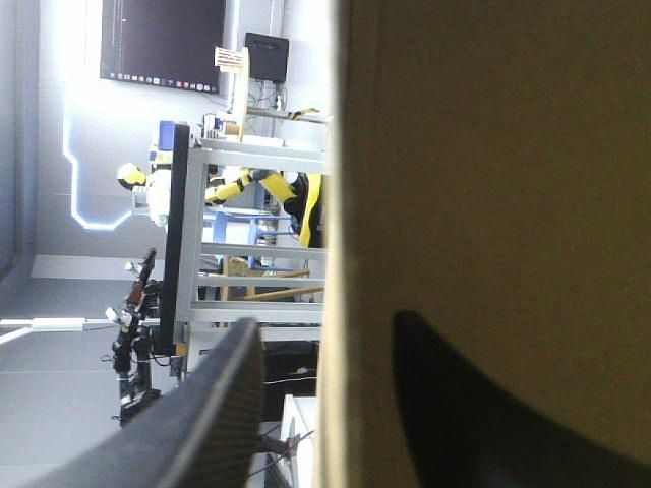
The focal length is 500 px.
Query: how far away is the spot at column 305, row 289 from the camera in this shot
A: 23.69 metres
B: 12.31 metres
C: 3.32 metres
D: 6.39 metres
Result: C: 3.32 metres
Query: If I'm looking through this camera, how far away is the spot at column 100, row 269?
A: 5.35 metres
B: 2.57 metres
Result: A: 5.35 metres
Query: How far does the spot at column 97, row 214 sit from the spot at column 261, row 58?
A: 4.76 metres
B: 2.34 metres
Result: B: 2.34 metres
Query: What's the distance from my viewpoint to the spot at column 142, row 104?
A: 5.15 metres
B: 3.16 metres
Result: A: 5.15 metres
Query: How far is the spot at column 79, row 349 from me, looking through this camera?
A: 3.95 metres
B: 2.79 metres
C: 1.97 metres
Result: A: 3.95 metres
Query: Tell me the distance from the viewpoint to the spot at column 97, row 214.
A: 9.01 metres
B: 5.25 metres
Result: B: 5.25 metres
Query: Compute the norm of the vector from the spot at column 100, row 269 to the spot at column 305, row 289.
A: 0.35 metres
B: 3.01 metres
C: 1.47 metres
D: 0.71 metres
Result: B: 3.01 metres
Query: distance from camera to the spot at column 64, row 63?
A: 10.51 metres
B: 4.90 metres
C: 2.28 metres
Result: B: 4.90 metres
